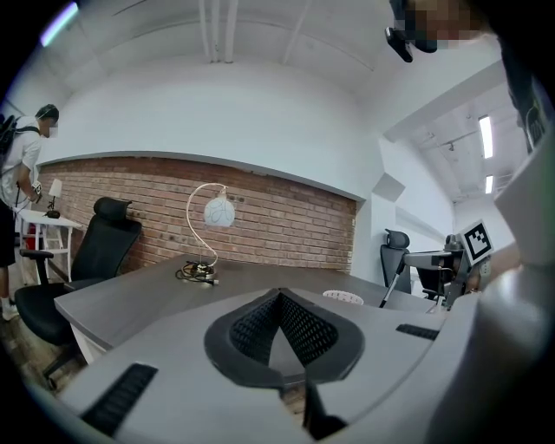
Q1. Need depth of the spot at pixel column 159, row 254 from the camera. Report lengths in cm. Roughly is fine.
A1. 74

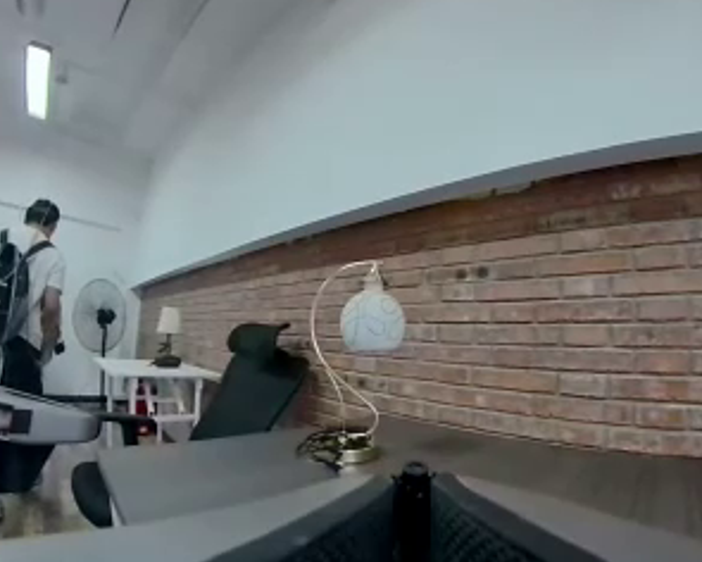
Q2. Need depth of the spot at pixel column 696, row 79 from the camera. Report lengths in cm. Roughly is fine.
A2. 49

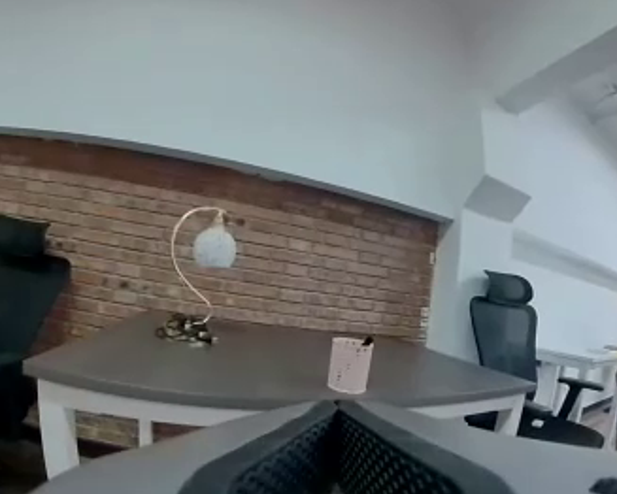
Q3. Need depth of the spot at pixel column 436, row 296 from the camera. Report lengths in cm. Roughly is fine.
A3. 146

